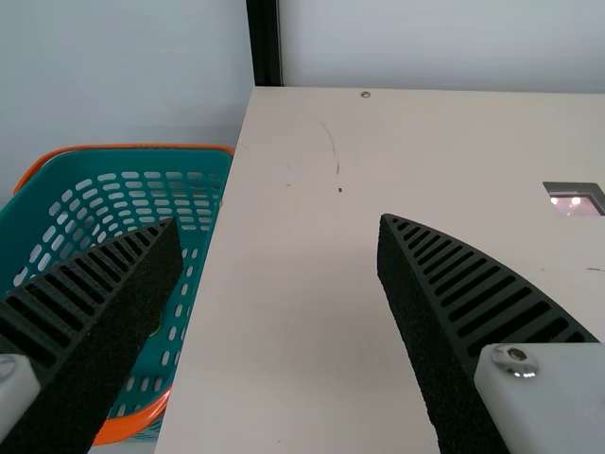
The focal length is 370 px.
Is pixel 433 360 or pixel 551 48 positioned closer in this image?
pixel 433 360

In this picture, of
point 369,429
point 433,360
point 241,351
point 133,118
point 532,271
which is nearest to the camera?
point 433,360

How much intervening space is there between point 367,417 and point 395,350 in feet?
0.18

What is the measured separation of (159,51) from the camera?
0.55 metres

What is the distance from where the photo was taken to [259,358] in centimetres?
28.2

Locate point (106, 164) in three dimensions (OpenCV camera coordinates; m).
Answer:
(-0.295, -0.086, 0.551)

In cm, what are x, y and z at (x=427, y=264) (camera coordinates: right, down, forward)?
(3.4, 1.2, 10.1)

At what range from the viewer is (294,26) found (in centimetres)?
52.1

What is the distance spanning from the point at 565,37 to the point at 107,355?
2.213 ft

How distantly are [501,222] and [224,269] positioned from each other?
0.924 ft

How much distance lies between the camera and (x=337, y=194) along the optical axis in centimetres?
39.9

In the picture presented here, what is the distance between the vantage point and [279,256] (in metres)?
0.34

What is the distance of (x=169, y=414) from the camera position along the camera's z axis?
0.26 metres

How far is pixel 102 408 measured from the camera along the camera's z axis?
88 mm

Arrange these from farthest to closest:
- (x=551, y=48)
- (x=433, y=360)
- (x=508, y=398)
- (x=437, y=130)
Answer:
(x=551, y=48), (x=437, y=130), (x=433, y=360), (x=508, y=398)

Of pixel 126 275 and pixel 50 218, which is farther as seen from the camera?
pixel 50 218

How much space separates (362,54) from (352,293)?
15.29 inches

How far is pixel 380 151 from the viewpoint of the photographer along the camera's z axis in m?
0.45

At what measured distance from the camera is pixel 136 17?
512 mm

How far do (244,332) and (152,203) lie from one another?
1.241 ft

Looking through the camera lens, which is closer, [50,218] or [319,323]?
[319,323]

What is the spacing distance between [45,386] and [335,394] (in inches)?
9.09

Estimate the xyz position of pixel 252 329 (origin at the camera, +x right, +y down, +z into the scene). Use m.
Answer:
(-0.040, 0.088, 0.298)
